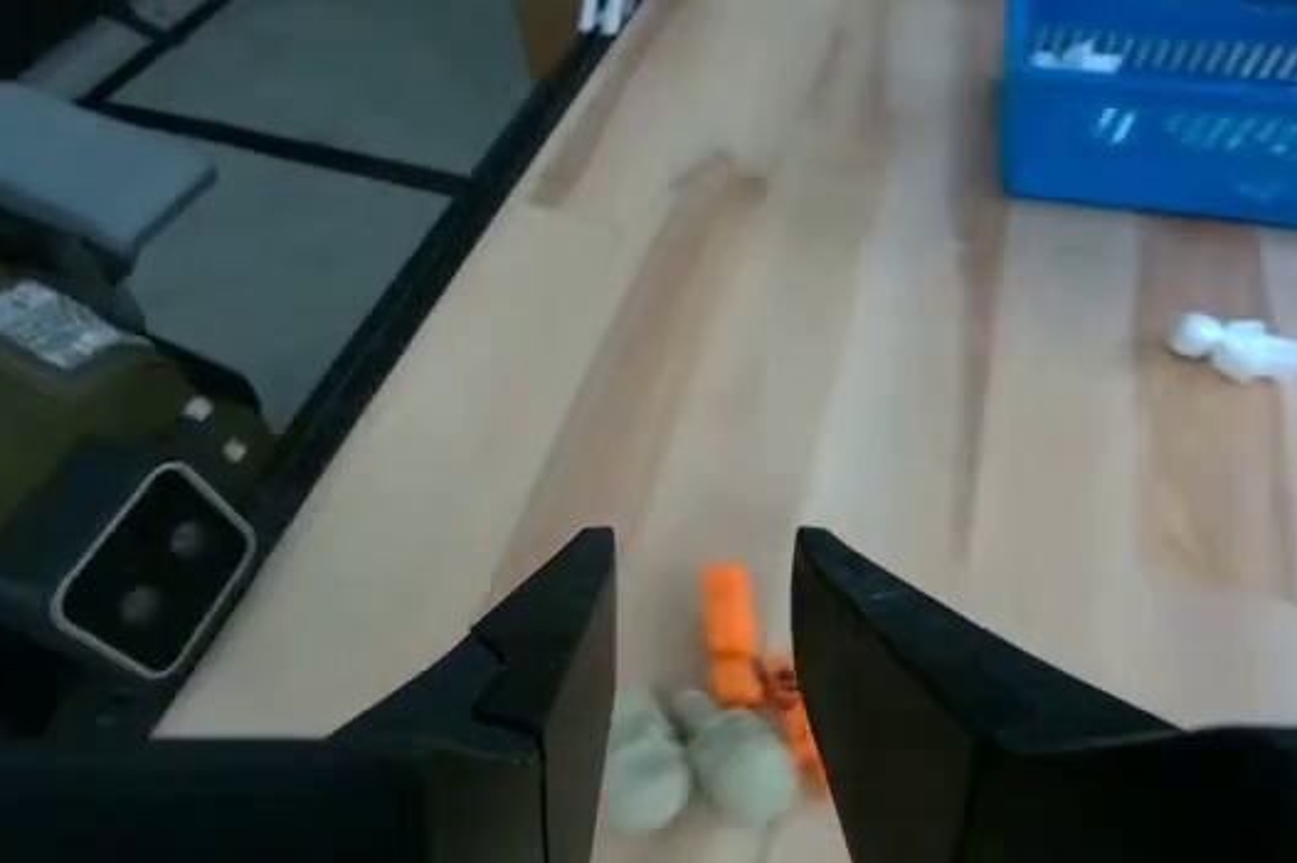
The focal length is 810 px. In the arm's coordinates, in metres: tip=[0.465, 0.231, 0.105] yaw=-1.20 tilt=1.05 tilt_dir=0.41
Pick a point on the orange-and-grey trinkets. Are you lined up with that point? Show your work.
Orange-and-grey trinkets: at (708, 726)
Going straight down, the gripper lands at: (720, 770)
Offset right in the picture ≈ -0.003 m
Offset up in the picture ≈ 0.010 m
Picture right, in the arm's axes = (cos(yaw), sin(yaw)) = (cos(-1.20), sin(-1.20)) = (0.362, -0.932)
Picture up, in the arm's axes = (-sin(yaw), cos(yaw)) = (0.932, 0.362)
Move = offset right × picture right + offset up × picture up = -0.003 × (0.362, -0.932) + 0.010 × (0.932, 0.362) = (0.008, 0.006) m
Goal = tip + move = (0.465, 0.231) + (0.008, 0.006) = (0.473, 0.237) m
Length of the move = √(0.008² + 0.006²) = 0.010 m
Lined up (within 0.02 m)? 0.010 < 0.02, so yes
